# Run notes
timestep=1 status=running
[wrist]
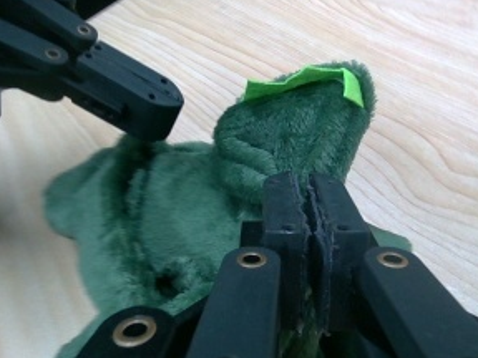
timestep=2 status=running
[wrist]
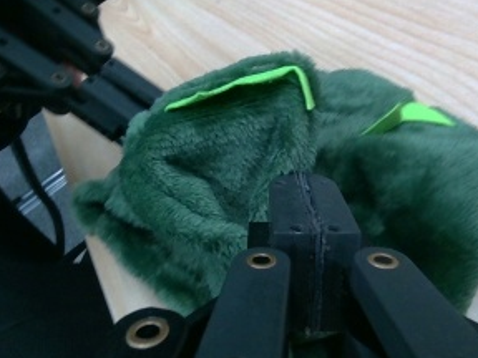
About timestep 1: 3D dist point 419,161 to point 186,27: 10.9 inches.
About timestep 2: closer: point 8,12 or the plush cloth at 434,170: The plush cloth at 434,170.
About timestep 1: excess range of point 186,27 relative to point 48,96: 9.0 inches.
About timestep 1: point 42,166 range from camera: 12.0 inches.
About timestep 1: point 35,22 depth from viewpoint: 5.7 inches.
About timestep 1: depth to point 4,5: 5.6 inches.
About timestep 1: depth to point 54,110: 14.0 inches.
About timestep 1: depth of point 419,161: 7.5 inches.
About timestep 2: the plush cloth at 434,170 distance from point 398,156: 0.5 inches.
